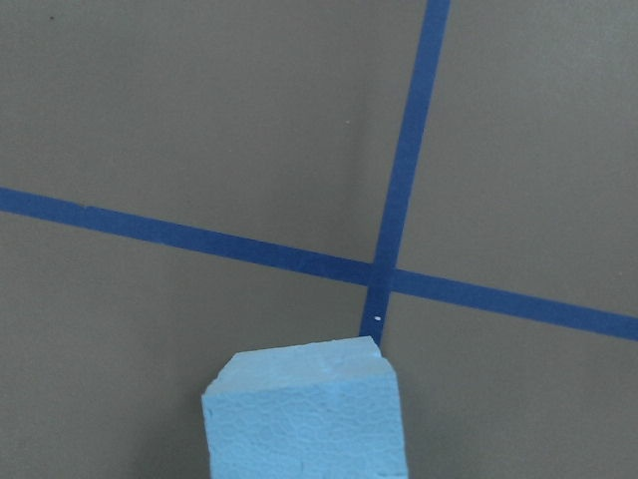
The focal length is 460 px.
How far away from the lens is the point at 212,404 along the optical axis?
0.448 feet

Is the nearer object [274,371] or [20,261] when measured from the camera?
[274,371]

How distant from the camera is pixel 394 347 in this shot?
199 mm

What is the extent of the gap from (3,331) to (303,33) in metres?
0.183

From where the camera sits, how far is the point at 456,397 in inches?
7.81

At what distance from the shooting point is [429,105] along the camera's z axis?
0.656 ft

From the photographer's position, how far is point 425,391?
0.651 feet

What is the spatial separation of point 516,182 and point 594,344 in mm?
78

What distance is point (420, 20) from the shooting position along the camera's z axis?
0.656ft

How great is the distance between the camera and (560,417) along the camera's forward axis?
198 millimetres

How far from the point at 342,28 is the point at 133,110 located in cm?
9.7

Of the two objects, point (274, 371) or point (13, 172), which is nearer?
point (274, 371)

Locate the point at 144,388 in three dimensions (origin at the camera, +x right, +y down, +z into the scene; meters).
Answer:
(-0.075, 0.063, 0.198)

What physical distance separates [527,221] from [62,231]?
201 millimetres

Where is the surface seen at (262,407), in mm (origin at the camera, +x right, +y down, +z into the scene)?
(-17, 49, 137)

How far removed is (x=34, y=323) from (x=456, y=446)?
18.9 centimetres

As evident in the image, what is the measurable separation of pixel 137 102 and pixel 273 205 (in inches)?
2.91

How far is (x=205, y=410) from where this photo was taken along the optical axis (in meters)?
0.137

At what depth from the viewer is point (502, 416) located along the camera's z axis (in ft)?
0.650

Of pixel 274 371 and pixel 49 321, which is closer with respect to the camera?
pixel 274 371

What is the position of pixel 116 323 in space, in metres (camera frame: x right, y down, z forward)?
(-0.087, 0.035, 0.199)
